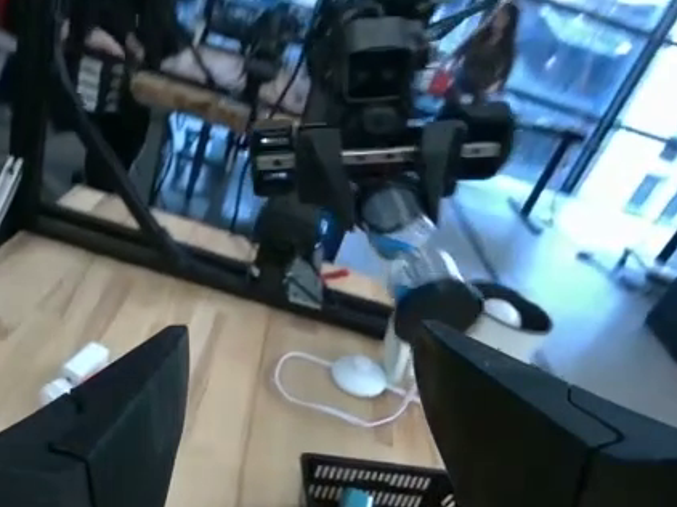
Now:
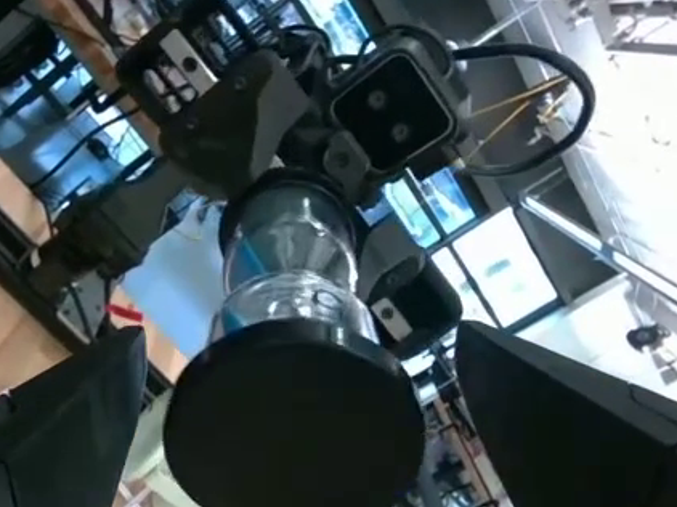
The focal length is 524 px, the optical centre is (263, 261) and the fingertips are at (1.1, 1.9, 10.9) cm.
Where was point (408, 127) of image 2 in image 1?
[390, 69]
